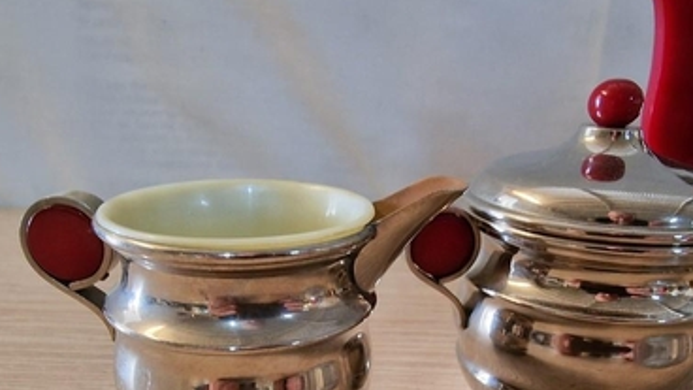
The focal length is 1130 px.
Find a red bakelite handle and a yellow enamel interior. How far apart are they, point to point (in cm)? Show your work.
Red bakelite handle: at (690, 72), depth: about 40.8 cm
Yellow enamel interior: at (236, 215), depth: about 32.1 cm
Gap in the image plane: about 16.0 cm
Depth gap = 40.8 - 32.1 = 8.7 cm
Straight-line distance = sqrt(gap in the image plane^2 + depth gap^2) = sqrt(16.0^2 + 8.7^2) = 18.2 cm
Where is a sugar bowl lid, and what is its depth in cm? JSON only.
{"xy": [605, 189], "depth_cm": 32.3}
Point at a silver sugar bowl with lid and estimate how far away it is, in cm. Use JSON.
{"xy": [588, 279], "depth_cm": 32.7}
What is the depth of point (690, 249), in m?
0.319
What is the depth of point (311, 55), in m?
0.535
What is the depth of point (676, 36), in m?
0.402
